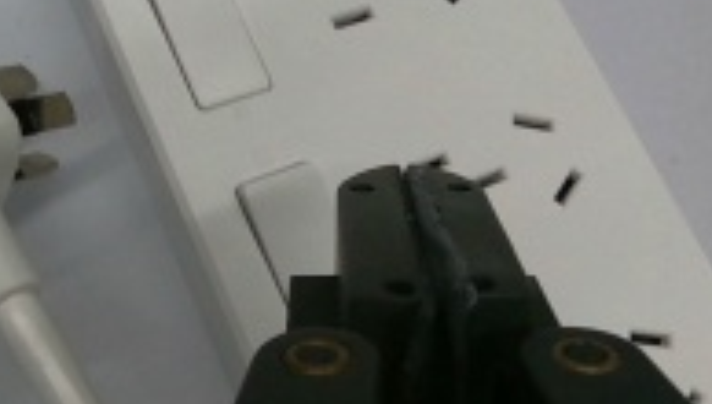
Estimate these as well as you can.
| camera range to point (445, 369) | 80 mm |
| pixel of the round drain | no round drain in view |
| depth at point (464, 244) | 85 mm |
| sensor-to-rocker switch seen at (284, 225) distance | 130 mm |
